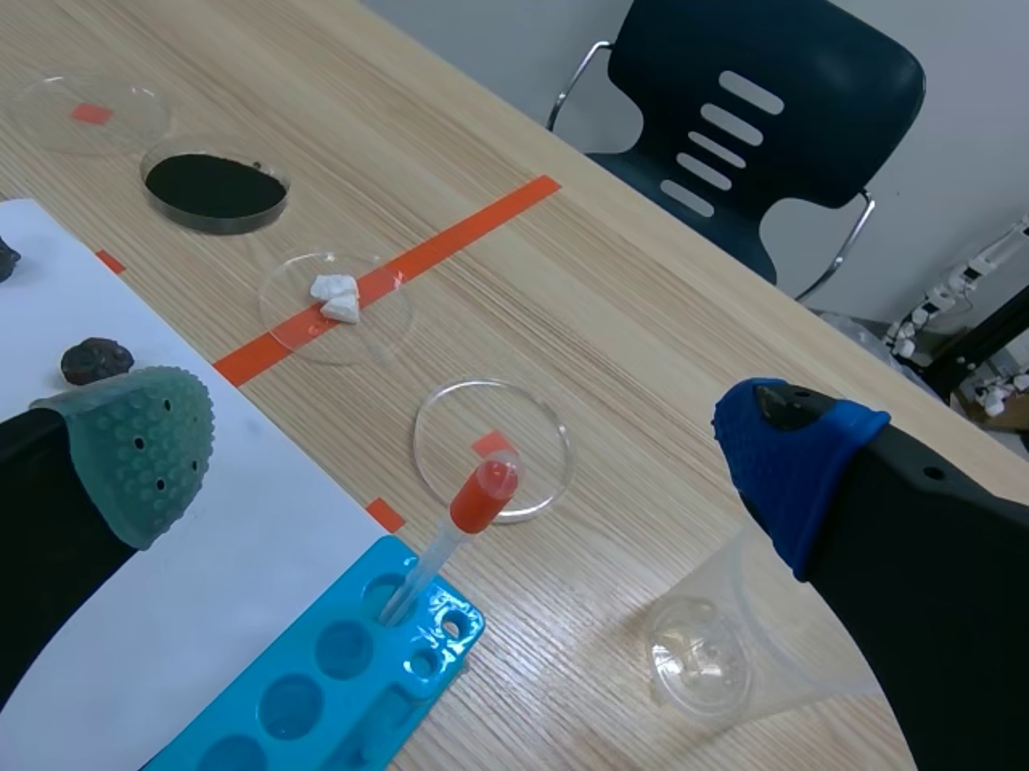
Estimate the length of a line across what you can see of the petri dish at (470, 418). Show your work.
True size ≈ 9.2 cm
Edges: (415, 423), (571, 475)
Size in the image = √((571 - 415)² + (475 - 423)²) = 164 px
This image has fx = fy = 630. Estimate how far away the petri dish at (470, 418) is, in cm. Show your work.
Distance = focal length · true size / size in the image = 630 · 9.2 / 164 = 35.3 cm
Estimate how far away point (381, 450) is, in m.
0.332
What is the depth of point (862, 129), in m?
0.935
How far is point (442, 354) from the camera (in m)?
0.385
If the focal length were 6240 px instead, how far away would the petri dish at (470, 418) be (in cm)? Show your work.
Distance = focal length · true size / size in the image = 6240 · 9.2 / 164 = 350.0 cm
